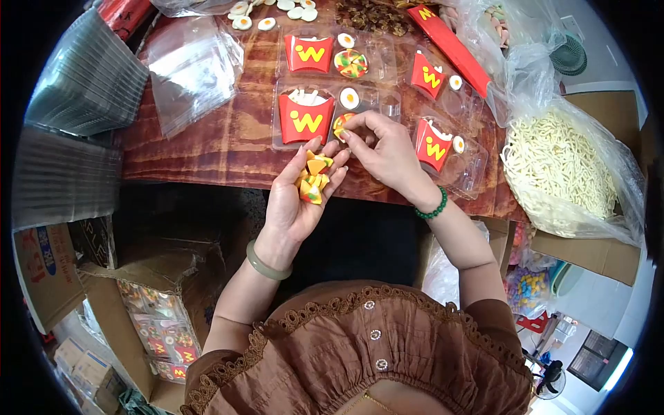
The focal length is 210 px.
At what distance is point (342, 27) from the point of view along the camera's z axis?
0.901 feet

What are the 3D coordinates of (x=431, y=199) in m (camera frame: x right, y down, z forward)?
(0.124, -0.016, 0.260)

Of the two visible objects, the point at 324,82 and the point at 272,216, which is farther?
the point at 324,82

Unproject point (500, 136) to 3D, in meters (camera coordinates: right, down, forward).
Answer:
(0.422, -0.196, 0.400)

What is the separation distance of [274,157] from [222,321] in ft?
0.891

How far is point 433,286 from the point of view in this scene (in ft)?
2.122

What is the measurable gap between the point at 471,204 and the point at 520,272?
1274 millimetres

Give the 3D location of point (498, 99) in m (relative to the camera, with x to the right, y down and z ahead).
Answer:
(0.413, -0.290, 0.368)

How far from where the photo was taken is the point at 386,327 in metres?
0.184

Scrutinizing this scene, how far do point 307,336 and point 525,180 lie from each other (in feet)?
1.985

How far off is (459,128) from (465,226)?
8.29 inches

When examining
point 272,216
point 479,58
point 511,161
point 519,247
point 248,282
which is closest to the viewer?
point 272,216

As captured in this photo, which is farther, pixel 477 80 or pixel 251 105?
pixel 477 80

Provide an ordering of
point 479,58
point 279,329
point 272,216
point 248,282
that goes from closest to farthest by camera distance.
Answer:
point 279,329
point 272,216
point 248,282
point 479,58

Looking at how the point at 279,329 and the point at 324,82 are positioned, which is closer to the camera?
the point at 279,329

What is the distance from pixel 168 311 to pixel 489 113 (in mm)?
994

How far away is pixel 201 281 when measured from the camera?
35.1 cm

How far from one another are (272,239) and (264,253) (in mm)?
28

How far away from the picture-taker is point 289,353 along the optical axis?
0.559 ft

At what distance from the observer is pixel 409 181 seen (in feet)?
0.833

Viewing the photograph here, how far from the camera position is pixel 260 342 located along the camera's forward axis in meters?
0.161

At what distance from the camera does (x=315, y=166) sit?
0.269m

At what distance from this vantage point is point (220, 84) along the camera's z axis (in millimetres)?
260
